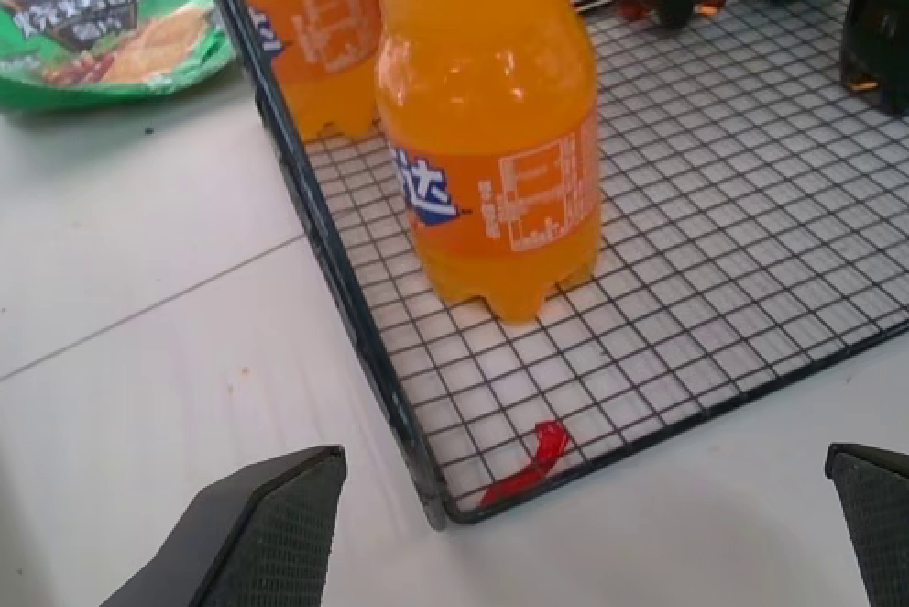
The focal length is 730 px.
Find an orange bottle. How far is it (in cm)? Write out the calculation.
Pixel: (488, 131)
Endpoints: (390, 144), (596, 122)
Apparent span = sqrt((596 - 390)^2 + (144 - 122)^2) = 207 px
True span: about 5.7 cm
Depth = focal length * true span / apparent span = 730 * 5.7 / 207 = 20.1 cm
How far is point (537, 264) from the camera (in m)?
0.222
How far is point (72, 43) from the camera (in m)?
0.380
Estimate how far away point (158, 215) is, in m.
0.301
